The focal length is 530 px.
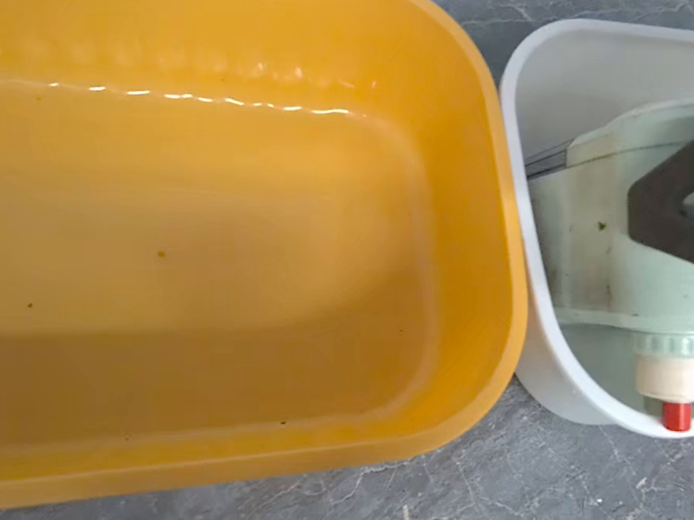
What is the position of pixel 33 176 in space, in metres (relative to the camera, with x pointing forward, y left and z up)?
(0.226, 0.114, 0.028)

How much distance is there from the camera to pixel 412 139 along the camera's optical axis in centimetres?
24.8

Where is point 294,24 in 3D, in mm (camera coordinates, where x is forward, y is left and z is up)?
(212, 17, 83)

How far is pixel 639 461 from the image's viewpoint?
8.63 inches

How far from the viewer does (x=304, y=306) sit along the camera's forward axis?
0.223 meters

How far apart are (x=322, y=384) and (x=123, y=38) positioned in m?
0.141

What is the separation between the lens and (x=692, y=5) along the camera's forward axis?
0.334 meters

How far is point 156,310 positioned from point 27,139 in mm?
79

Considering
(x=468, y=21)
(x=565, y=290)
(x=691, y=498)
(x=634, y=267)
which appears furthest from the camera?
(x=468, y=21)

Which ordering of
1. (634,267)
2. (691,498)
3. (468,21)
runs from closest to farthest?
1. (634,267)
2. (691,498)
3. (468,21)

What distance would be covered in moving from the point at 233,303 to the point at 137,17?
0.332 ft

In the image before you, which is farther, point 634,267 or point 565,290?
point 565,290

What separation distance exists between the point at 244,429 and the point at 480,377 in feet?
0.299

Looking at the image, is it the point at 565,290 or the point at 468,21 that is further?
the point at 468,21

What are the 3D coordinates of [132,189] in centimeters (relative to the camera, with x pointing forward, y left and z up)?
(23.0, 8.1, 2.5)

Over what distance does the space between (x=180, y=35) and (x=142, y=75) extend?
26 mm

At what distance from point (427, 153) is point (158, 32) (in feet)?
0.368

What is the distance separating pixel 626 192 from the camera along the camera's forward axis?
0.158 metres

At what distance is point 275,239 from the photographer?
231 mm

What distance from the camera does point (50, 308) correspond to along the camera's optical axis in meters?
0.211

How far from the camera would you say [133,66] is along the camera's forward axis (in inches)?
8.99

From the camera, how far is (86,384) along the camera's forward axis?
20.4cm

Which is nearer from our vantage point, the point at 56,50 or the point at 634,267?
the point at 634,267
